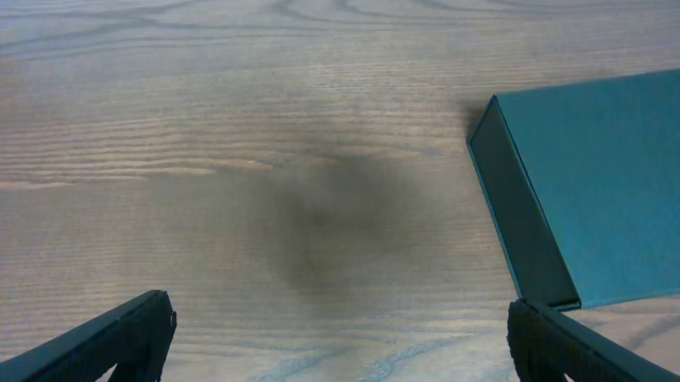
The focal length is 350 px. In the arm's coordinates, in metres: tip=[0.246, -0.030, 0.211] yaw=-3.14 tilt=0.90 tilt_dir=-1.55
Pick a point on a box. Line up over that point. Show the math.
Box: pixel (575, 143)
Going straight down, the gripper lands at: (345, 342)
Error right in the image ~ 0.183 m
Error up in the image ~ 0.145 m
Image right, in the arm's axes = (cos(yaw), sin(yaw)) = (cos(-3.14), sin(-3.14)) = (-1.000, -0.002)
Image up, in the arm's axes = (-sin(yaw), cos(yaw)) = (0.002, -1.000)
Move = error right * image right + error up * image up = 0.183 * (-1.000, -0.002) + 0.145 * (0.002, -1.000) = (-0.183, -0.145) m
Goal = tip + move = (0.246, -0.030) + (-0.183, -0.145) = (0.063, -0.175) m
Distance to move = sqrt((-0.183)**2 + (-0.145)**2) = 0.233 m
Already lined up (within 0.02 m)? 0.233 >= 0.02, so no
